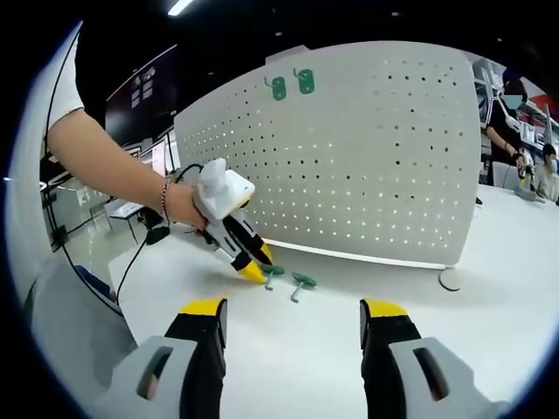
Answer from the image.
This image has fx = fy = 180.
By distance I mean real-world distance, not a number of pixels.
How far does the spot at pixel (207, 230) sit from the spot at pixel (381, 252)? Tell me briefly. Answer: Roughly 29.1 cm in a straight line.
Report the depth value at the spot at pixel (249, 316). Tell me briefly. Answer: Somewhere near 23.3 cm.
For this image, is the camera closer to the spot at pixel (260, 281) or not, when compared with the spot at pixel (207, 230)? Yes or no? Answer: no
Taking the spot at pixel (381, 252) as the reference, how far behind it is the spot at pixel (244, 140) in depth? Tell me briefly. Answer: Roughly 4.8 cm farther from the camera.
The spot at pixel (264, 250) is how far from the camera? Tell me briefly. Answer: Its depth is about 32.9 cm.
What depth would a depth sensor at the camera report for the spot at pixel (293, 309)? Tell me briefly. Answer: It's about 24.0 cm away.
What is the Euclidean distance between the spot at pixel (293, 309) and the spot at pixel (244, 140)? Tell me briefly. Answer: Roughly 31.9 cm.
